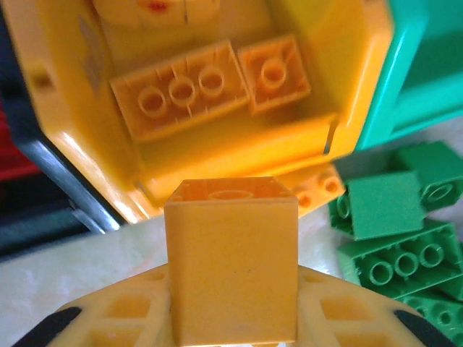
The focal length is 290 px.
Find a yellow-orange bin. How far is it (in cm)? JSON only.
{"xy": [231, 152], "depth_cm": 12.8}
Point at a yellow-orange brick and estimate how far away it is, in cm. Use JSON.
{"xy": [231, 261], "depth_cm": 7.1}
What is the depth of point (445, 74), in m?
0.14
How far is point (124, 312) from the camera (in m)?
0.07
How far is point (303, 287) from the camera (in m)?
0.07
